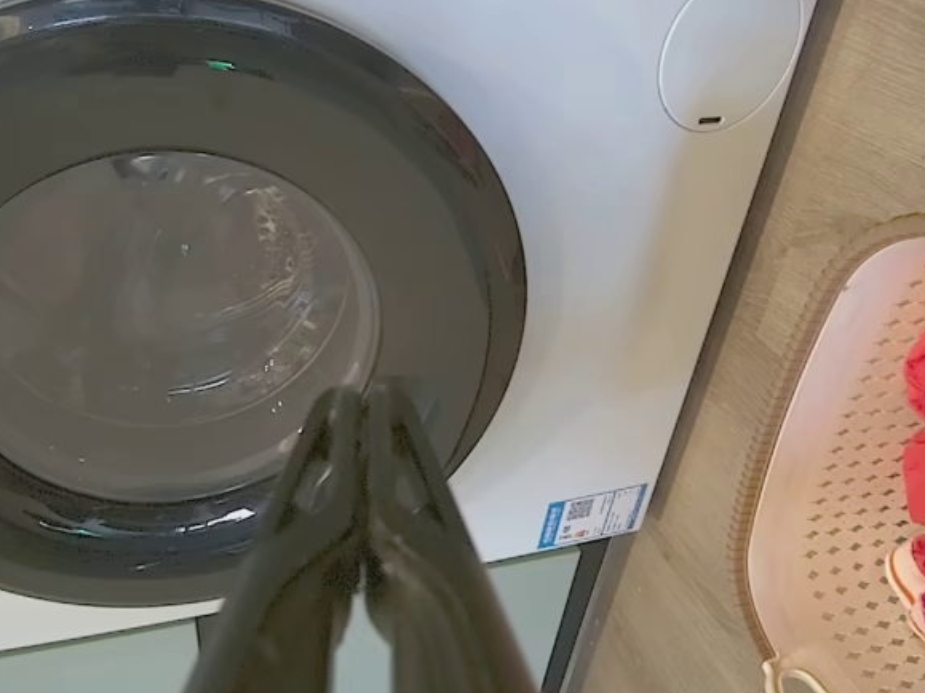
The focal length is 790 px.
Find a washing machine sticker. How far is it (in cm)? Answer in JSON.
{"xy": [596, 516], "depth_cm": 77.7}
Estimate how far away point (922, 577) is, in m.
0.464
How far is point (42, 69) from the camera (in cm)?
41.6
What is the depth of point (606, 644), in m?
0.959
